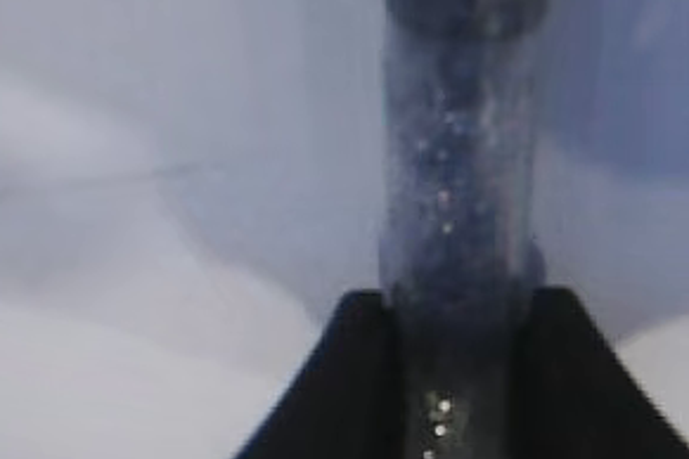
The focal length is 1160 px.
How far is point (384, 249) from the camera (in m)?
0.12
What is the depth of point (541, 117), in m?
0.11
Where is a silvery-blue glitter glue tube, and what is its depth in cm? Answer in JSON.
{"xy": [462, 152], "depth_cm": 10.4}
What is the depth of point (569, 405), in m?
0.09
